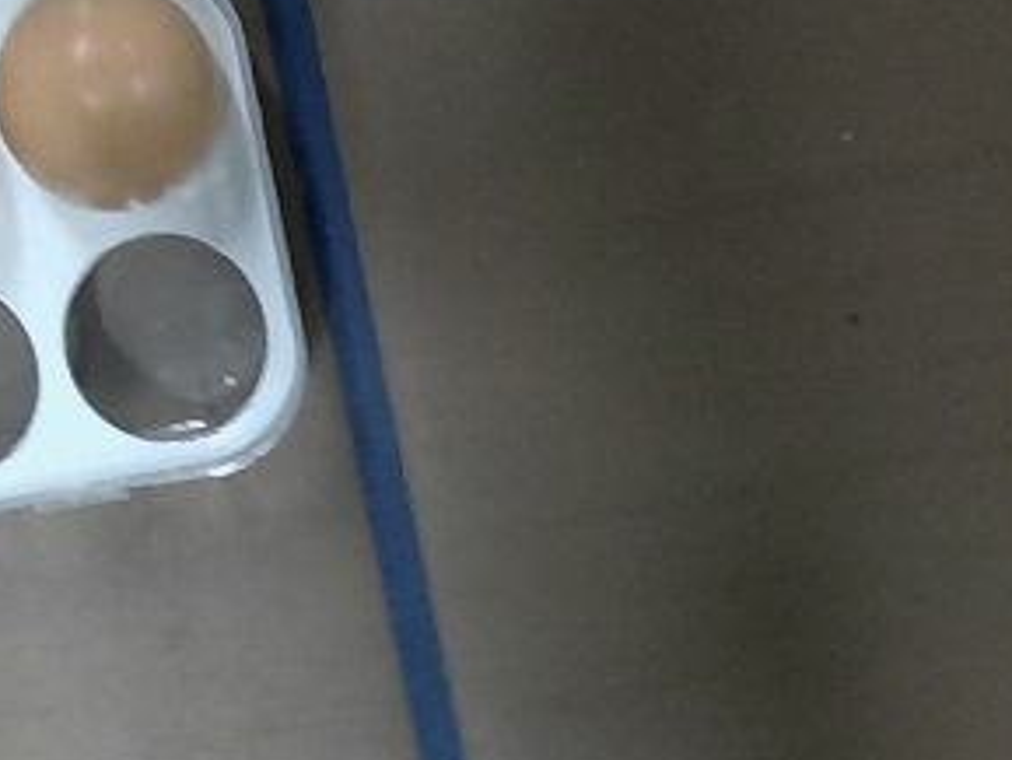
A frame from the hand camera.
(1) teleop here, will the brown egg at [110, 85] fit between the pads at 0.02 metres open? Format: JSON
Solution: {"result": false}
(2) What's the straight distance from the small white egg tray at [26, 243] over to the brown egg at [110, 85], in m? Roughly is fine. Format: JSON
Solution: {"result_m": 0.05}
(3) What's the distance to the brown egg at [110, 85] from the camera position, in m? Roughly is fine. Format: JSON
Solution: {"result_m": 0.28}
